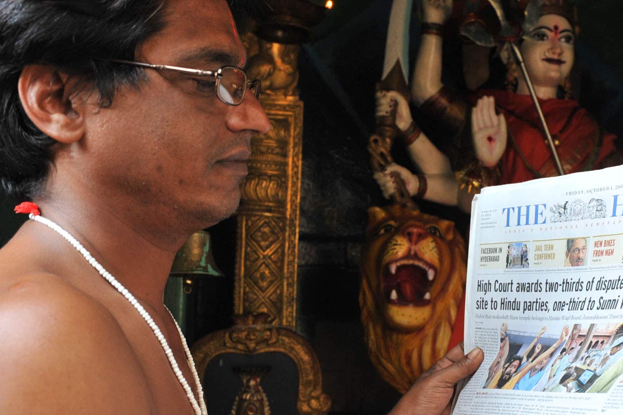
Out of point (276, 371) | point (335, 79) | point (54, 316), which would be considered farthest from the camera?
point (335, 79)

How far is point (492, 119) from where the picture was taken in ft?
9.86

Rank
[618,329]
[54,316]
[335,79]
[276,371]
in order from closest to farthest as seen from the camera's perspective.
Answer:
[54,316] < [618,329] < [276,371] < [335,79]

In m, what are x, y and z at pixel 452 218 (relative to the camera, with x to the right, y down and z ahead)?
(0.59, 0.04, 3.35)

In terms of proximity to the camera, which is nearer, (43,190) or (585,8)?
(43,190)

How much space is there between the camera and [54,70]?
3.43 feet

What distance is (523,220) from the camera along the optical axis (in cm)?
122

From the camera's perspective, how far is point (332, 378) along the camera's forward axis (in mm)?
3230

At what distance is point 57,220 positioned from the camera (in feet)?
3.50

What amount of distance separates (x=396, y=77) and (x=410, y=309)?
2.99 ft

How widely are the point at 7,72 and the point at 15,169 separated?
0.13m

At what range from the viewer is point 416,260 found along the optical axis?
9.19 feet

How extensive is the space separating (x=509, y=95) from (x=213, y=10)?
237 cm

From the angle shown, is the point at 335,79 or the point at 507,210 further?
the point at 335,79

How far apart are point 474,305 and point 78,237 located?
613 millimetres

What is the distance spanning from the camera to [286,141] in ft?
9.82

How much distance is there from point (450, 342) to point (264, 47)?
126cm

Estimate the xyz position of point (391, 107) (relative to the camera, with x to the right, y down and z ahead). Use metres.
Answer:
(0.30, -0.37, 3.06)

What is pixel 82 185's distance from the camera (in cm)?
106

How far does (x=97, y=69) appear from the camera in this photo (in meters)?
1.03

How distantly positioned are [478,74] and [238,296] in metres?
1.39

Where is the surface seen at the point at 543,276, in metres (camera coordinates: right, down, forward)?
(0.34, 0.10, 1.16)
